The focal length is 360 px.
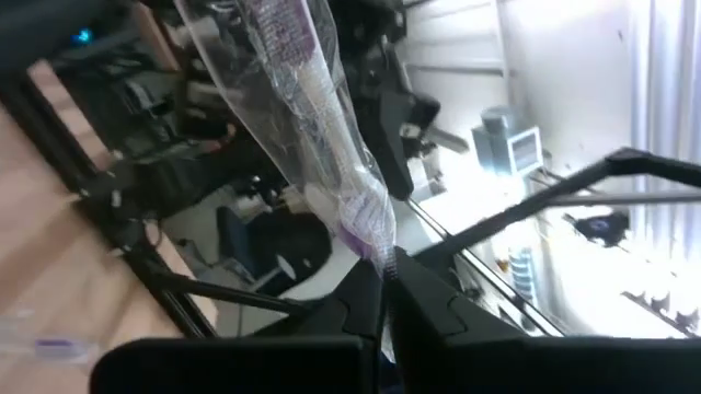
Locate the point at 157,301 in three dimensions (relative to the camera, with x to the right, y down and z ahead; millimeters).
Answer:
(-357, 184, 643)

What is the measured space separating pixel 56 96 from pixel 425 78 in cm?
420.3

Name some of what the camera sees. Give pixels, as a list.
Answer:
- wrapped toothbrush (318, 99)

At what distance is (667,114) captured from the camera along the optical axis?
1492mm

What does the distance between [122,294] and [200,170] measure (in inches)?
9.14

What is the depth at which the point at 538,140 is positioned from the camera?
2.924 meters

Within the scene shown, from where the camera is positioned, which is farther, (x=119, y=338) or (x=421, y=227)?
(x=421, y=227)

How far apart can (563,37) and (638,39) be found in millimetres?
984

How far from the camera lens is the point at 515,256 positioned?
11.188 feet

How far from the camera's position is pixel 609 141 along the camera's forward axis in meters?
2.330

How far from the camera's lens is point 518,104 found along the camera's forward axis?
118.42 inches

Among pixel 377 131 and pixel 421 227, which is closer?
pixel 377 131

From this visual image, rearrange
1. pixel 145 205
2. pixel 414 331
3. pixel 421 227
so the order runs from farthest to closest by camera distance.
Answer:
pixel 421 227 → pixel 145 205 → pixel 414 331

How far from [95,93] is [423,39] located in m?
3.220

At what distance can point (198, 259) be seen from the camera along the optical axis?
2.844 meters

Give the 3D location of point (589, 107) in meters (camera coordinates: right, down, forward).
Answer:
(1.597, -0.626, 2.369)

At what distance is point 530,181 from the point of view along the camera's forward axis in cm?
308.1

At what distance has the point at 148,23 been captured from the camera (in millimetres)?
1600
